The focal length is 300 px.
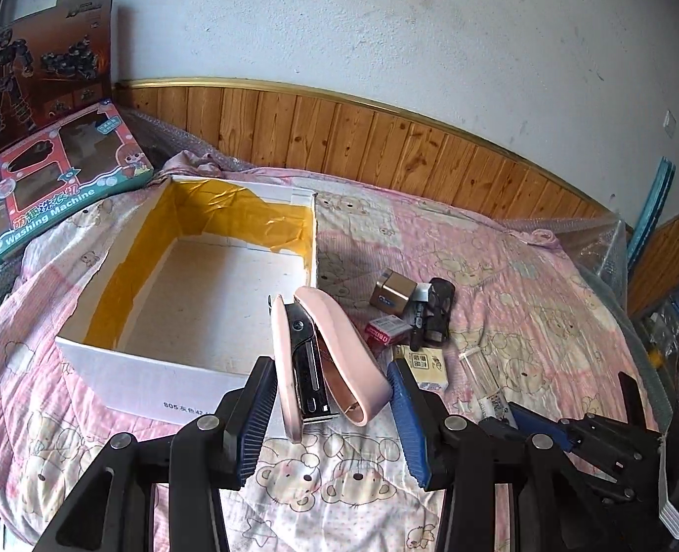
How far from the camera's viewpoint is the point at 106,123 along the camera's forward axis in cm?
46.9

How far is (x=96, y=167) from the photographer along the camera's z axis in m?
0.436

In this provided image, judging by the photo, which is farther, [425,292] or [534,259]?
[534,259]

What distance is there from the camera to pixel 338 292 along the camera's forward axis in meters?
0.463

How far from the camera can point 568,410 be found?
365 mm

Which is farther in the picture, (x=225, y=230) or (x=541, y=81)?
(x=541, y=81)

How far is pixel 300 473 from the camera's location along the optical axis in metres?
0.251

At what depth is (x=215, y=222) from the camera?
44.9 cm

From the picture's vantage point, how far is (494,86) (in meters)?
0.581

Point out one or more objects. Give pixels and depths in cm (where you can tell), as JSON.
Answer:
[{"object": "pink stapler", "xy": [327, 354], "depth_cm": 11.4}, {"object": "white cardboard box", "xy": [159, 389], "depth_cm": 20.6}, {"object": "wooden wall panel", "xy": [381, 144], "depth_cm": 69.8}, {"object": "bubble-wrap sheet", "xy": [599, 243]}]

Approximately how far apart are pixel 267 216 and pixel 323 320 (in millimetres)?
370

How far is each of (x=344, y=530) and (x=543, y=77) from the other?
98.9cm

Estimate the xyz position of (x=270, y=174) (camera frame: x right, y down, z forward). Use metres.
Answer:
(-0.171, -0.255, 0.717)

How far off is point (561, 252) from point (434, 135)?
0.557 m

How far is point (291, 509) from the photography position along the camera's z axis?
0.219m

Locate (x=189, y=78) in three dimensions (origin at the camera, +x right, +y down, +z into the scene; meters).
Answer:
(-0.362, -0.488, 0.563)

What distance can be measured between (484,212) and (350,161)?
1.379 ft

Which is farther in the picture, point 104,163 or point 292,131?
point 292,131
